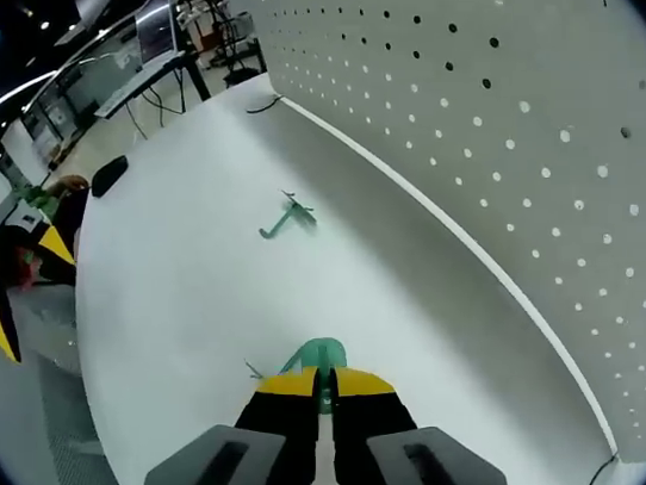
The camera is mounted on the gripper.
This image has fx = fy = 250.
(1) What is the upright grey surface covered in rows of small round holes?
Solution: A pegboard panel
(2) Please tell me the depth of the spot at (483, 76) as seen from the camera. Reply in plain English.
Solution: Looks like 0.092 m.
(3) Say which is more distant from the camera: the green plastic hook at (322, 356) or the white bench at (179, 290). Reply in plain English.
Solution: The white bench is more distant.
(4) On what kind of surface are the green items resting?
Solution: The green items are resting on a smooth white tabletop.
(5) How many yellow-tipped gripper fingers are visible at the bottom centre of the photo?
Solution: There are two yellow-tipped gripper fingers at the bottom centre.
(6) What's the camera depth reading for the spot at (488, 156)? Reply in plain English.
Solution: 0.125 m, roughly.
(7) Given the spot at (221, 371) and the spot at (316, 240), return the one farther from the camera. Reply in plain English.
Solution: The spot at (316, 240) sits farther back.
